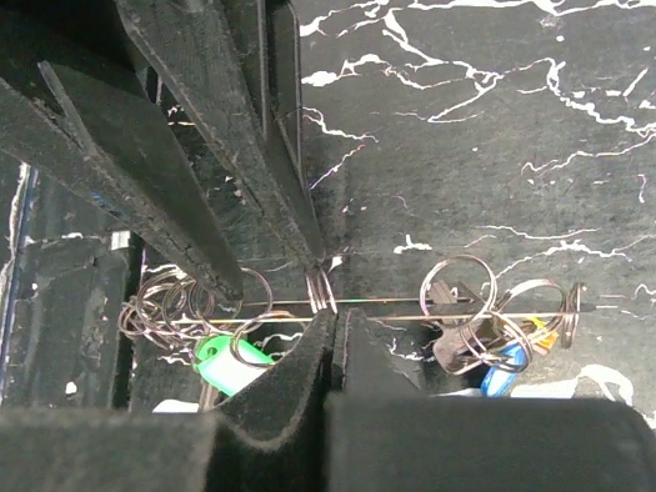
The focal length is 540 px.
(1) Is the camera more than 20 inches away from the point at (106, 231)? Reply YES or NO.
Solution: NO
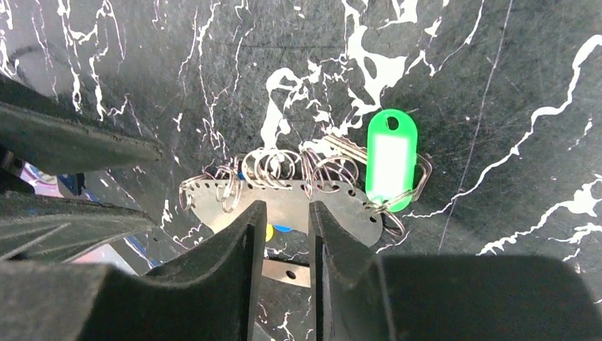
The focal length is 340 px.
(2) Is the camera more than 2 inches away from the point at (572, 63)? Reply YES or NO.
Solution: YES
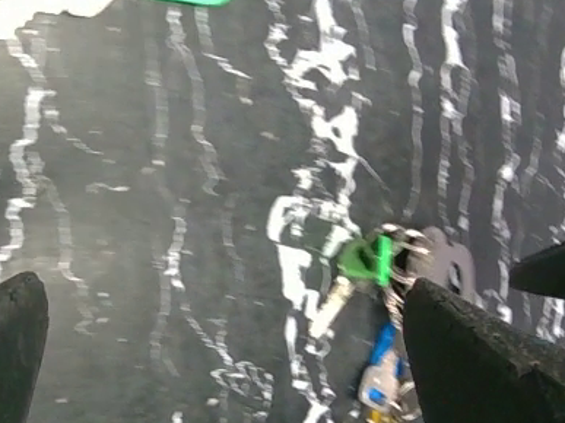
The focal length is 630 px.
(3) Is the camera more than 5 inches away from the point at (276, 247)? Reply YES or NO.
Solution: YES
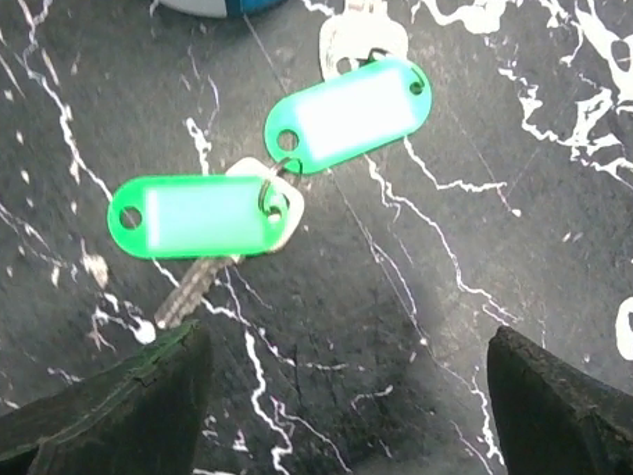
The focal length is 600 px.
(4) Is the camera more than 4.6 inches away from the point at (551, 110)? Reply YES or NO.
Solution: YES
